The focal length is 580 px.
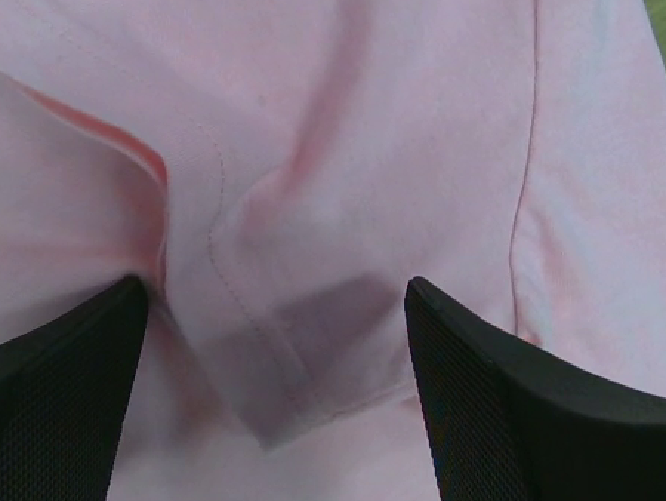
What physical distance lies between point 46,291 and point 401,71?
0.356 ft

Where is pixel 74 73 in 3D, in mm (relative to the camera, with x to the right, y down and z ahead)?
(-61, -42, 131)

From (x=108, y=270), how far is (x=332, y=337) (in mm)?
63

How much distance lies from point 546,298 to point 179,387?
4.55 inches

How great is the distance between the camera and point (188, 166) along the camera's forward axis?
0.464 ft

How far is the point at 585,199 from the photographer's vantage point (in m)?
0.187

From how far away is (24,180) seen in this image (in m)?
0.134

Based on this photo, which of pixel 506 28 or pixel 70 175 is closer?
pixel 70 175

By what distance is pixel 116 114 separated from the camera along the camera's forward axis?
13.5cm

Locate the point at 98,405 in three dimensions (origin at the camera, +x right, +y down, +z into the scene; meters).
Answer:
(-0.047, 0.031, 0.115)

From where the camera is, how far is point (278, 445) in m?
0.170

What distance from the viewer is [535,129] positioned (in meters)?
0.175

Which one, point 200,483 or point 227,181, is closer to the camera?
point 227,181

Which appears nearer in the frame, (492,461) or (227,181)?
(492,461)

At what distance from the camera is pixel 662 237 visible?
0.662ft

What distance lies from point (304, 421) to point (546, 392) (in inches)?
4.05

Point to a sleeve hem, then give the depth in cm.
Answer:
(191,194), 14.3 cm

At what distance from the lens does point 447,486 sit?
0.115 m
